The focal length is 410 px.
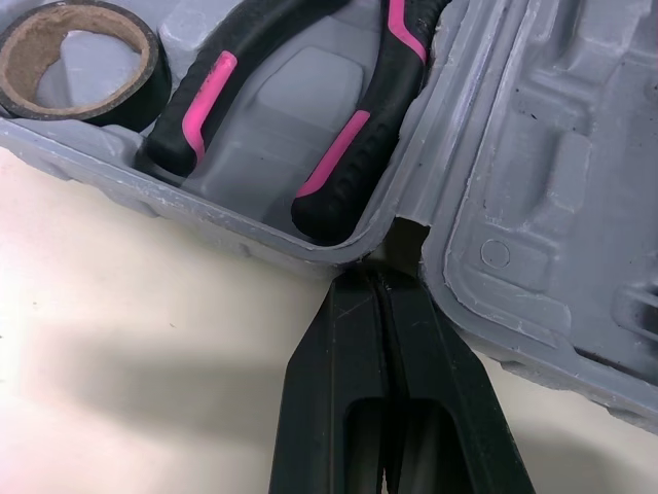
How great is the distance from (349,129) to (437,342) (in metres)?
0.054

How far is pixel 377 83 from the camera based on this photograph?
0.103 metres

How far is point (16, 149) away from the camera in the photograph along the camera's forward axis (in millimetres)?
95

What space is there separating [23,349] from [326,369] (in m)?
0.076

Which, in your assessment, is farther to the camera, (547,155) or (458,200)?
(547,155)

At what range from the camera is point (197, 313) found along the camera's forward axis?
97 mm

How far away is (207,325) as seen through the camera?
96 millimetres

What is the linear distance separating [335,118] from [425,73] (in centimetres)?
2.6

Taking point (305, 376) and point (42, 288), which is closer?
point (305, 376)

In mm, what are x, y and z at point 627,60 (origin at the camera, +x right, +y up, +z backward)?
(93, 58, -126)

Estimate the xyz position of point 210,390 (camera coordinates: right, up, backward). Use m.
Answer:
(-0.027, -0.033, -0.091)

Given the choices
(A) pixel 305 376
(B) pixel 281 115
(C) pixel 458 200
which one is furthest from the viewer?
(B) pixel 281 115

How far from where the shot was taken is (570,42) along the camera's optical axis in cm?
12.3

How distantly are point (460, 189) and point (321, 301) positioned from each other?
40mm

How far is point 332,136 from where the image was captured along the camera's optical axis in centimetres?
11.0

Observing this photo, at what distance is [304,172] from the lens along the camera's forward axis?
0.105 meters

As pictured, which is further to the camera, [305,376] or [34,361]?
[34,361]

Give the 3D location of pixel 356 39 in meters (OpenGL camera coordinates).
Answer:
(0.008, 0.062, -0.124)

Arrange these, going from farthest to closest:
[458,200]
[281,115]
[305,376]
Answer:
[281,115] > [458,200] > [305,376]

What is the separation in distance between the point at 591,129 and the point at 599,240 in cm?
3.5

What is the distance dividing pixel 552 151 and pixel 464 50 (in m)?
0.037

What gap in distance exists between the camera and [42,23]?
0.111m

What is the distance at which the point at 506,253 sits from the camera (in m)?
0.097
